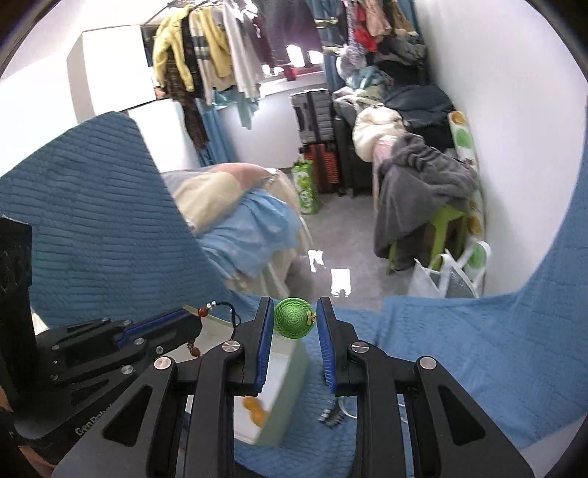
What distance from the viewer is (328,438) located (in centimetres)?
24.4

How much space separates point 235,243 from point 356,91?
1.29 meters

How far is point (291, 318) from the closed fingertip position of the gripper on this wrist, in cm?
0.7

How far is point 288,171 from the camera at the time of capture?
2.28m

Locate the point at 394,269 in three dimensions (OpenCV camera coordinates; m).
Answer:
(0.490, 0.115, 0.994)

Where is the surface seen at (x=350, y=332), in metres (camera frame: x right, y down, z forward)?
(0.025, 0.037, 0.089)

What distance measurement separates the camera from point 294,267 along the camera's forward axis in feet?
3.94

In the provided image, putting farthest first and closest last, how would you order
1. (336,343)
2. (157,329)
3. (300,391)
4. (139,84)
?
(139,84) > (300,391) > (157,329) > (336,343)

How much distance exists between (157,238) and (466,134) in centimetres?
113.4

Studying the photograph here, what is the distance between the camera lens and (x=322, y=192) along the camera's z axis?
5.781 ft

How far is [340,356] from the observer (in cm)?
7.6

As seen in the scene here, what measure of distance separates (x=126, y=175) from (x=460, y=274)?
0.88 meters

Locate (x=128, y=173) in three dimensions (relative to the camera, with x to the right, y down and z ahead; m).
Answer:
(-0.284, -0.126, 0.304)

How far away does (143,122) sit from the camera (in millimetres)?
1556

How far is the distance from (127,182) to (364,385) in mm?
420

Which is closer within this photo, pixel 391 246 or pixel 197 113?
pixel 391 246

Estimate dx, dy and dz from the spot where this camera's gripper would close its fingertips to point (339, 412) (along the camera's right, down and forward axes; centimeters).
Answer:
(7.2, 21.7, 14.0)

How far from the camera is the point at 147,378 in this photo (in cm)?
5.5

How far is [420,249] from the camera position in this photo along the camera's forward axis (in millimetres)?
937

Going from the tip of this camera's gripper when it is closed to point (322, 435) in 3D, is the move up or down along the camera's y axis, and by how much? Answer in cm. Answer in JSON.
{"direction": "down", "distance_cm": 25.2}

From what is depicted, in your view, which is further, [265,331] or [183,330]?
[183,330]

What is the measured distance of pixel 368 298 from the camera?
3.049 ft

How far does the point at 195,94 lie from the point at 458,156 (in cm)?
140.1

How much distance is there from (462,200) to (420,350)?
499mm

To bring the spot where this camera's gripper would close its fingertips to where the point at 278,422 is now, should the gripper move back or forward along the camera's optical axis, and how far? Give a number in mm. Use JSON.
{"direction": "forward", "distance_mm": 117}

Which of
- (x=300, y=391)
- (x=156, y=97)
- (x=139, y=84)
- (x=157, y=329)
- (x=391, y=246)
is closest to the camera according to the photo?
(x=157, y=329)

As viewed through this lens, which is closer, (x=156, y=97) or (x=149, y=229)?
(x=149, y=229)
